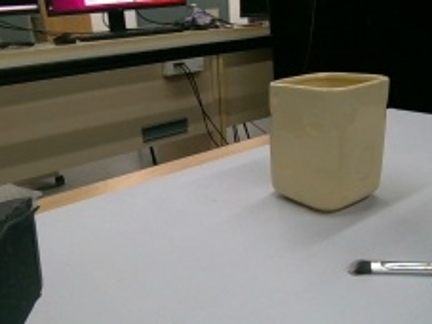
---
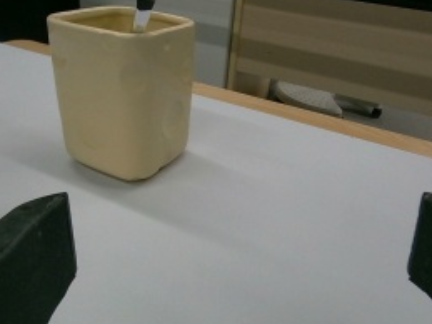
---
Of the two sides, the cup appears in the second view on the left.
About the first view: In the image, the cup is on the right.
